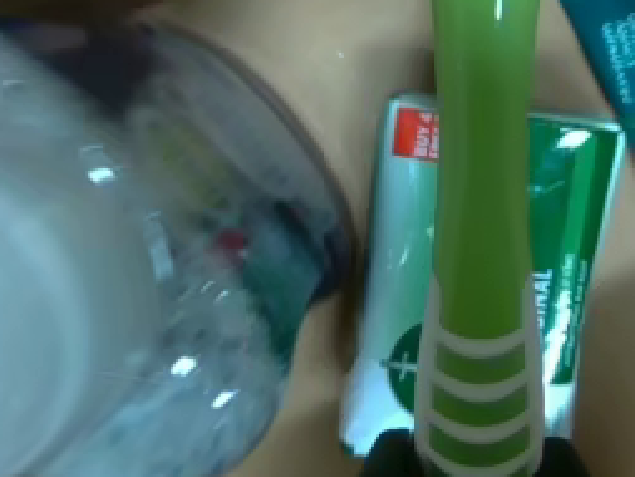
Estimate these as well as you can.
**How much distance lies between the surface at column 181, row 345 and the surface at column 525, row 377, point to point?
(1) 0.05 metres
(2) 0.02 metres
(3) 0.09 metres
(4) 0.03 metres**
1

**The surface at column 227, row 463 or the surface at column 8, row 463, farther from camera?
(1) the surface at column 227, row 463
(2) the surface at column 8, row 463**
1

**Of the two, the surface at column 181, row 345 and the surface at column 372, row 372, which is closest to the camera?
(1) the surface at column 181, row 345
(2) the surface at column 372, row 372**
1

